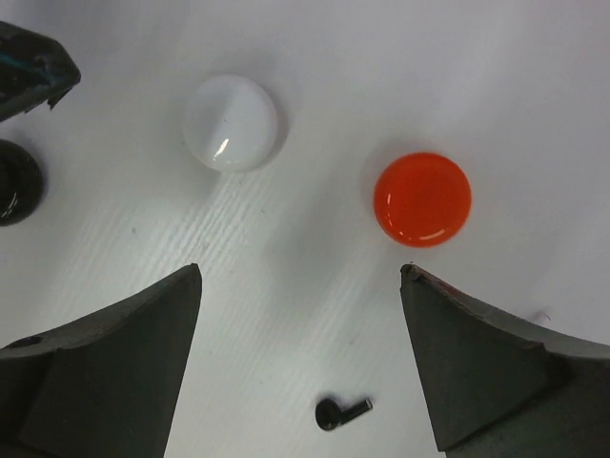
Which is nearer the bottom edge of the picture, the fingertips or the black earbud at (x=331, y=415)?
The black earbud at (x=331, y=415)
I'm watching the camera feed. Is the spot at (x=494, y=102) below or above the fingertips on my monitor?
Above
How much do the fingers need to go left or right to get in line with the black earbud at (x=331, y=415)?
1.6 centimetres right
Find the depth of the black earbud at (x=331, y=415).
Approx. 20.8 centimetres
